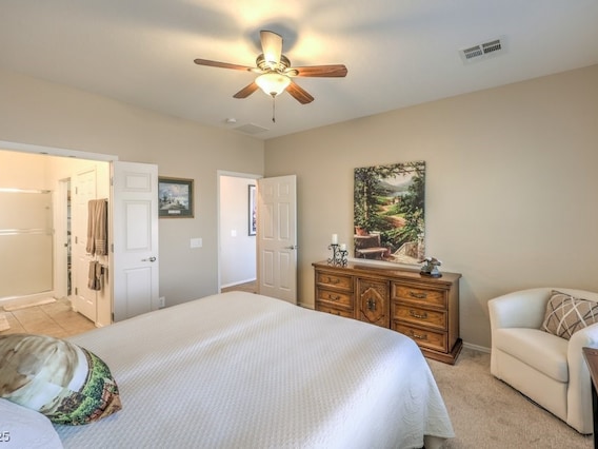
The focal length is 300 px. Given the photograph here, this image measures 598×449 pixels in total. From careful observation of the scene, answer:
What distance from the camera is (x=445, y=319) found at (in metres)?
2.95

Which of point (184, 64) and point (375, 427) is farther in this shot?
point (184, 64)

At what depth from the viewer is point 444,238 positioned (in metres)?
3.43

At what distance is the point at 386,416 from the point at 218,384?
797mm

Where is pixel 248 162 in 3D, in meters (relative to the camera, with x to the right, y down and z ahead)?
(-0.82, -1.00, 4.84)

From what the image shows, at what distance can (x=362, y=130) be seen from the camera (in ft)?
13.2

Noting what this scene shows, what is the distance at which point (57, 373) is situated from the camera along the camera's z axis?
0.98 m

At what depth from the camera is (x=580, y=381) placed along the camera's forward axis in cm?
199

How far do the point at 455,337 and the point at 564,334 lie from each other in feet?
3.11

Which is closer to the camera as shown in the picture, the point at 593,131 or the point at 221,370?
the point at 221,370

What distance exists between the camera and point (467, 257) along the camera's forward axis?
3.30 meters

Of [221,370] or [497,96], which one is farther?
[497,96]

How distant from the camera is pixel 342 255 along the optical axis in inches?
156

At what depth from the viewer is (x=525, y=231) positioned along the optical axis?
2993 millimetres

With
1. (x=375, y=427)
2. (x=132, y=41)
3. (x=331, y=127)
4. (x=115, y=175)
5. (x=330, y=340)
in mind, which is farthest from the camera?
(x=331, y=127)

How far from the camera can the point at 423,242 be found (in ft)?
11.6

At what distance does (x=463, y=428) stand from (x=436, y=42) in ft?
8.97

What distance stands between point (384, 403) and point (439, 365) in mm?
1836

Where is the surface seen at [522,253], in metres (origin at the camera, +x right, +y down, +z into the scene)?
(2.16, 0.28, 3.01)

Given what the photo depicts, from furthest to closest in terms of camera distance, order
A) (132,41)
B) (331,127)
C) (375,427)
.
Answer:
(331,127)
(132,41)
(375,427)

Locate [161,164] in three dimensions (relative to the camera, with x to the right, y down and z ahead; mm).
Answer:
(-1768, -764, 3775)

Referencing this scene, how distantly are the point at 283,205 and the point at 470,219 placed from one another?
2.47 metres

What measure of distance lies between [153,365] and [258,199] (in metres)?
3.70
